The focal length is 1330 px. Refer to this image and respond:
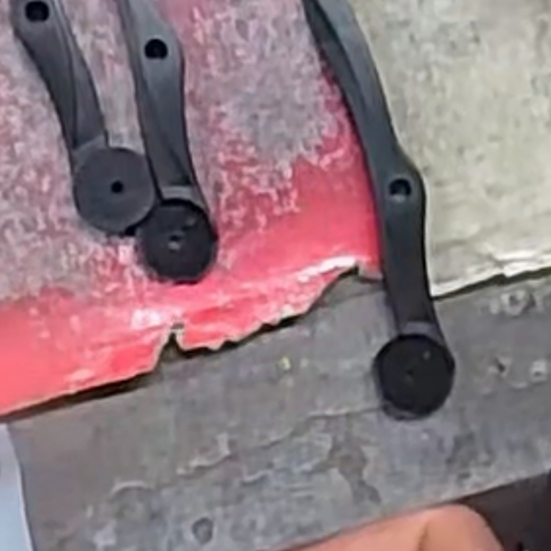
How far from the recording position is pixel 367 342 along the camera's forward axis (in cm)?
30.9

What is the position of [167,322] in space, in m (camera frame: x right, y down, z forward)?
(-0.025, 0.011, 0.303)

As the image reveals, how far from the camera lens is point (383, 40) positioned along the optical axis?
306mm

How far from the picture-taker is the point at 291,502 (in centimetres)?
30.9

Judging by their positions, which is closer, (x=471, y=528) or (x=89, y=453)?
(x=471, y=528)

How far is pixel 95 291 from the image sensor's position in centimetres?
30.3

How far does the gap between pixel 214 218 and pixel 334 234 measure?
0.091 ft

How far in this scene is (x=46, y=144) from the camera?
303mm

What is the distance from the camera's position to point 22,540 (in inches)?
11.82

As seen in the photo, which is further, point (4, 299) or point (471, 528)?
point (4, 299)

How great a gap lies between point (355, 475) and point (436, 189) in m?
0.069

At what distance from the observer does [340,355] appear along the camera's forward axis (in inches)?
12.19

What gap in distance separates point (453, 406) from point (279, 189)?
0.215ft

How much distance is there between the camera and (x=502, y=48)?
307 mm

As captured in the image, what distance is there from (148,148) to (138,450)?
0.069 metres

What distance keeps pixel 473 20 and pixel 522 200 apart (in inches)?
1.69

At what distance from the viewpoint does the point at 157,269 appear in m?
0.302

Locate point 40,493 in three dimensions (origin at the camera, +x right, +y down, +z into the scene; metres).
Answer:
(-0.054, 0.050, 0.305)

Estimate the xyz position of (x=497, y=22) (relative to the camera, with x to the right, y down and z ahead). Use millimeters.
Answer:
(51, -58, 307)

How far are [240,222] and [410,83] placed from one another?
0.051 m
